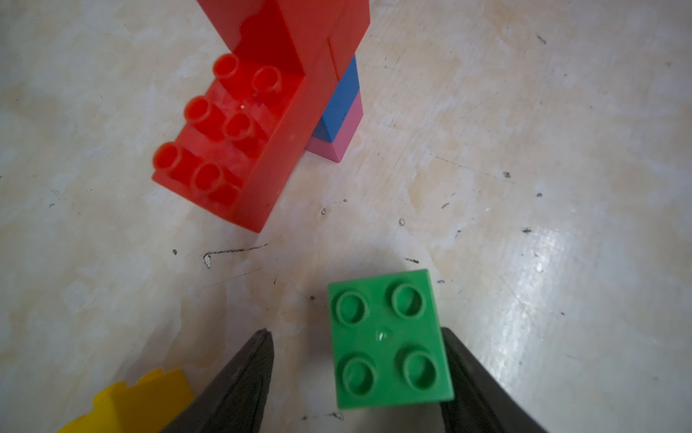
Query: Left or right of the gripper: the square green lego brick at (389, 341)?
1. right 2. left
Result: 1
